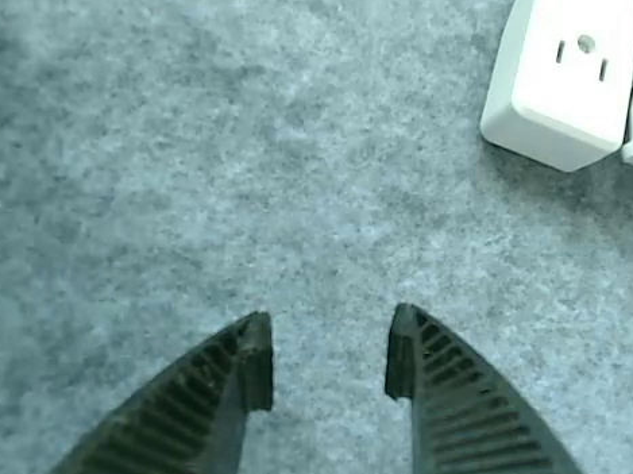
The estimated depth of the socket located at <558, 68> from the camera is 14 cm.
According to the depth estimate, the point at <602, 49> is 14 cm from the camera.
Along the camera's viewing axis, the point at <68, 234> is 14 cm out.
